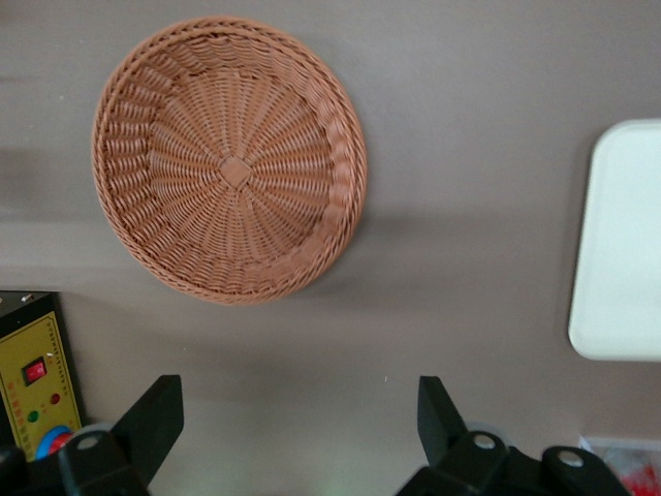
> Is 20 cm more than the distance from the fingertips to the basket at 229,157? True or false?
false
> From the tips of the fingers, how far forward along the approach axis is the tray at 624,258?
about 28.2 cm
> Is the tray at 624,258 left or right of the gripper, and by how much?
right 33.9 cm
